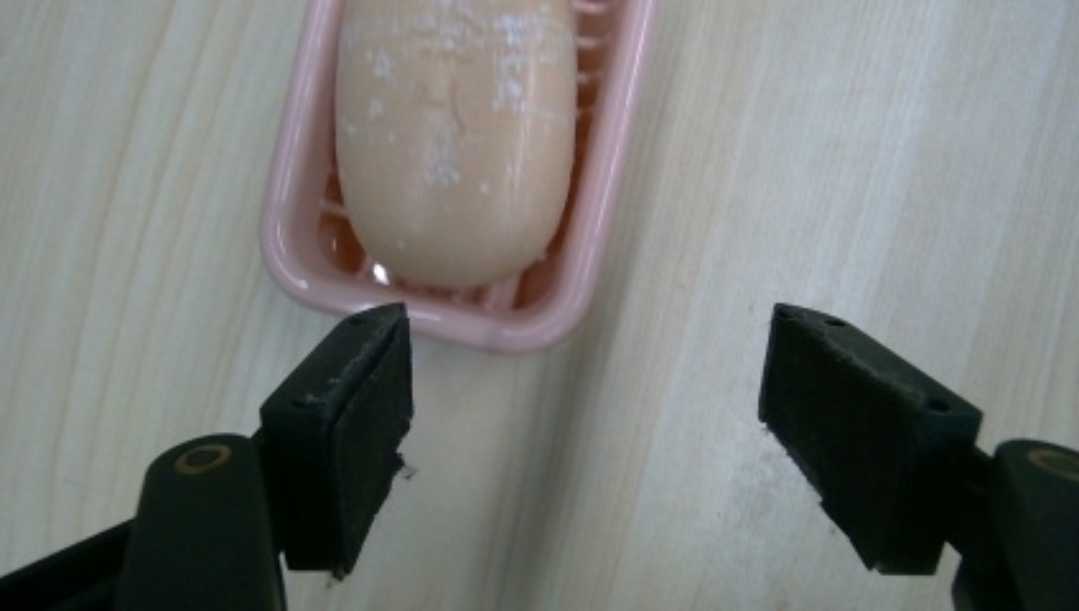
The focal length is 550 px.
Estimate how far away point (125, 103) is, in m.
0.172
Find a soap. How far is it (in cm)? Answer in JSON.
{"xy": [454, 103], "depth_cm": 12.0}
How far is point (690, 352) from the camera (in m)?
0.162
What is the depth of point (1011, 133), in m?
0.156
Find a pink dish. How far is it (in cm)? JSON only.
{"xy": [515, 314], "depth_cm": 13.4}
